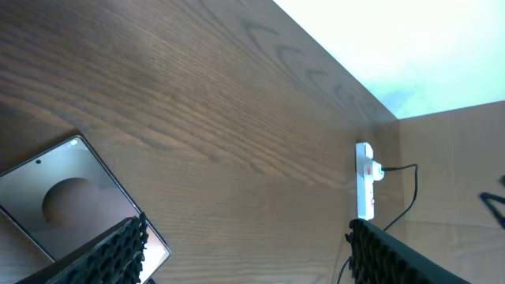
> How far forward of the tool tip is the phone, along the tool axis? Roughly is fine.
110 millimeters
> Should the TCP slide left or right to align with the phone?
left
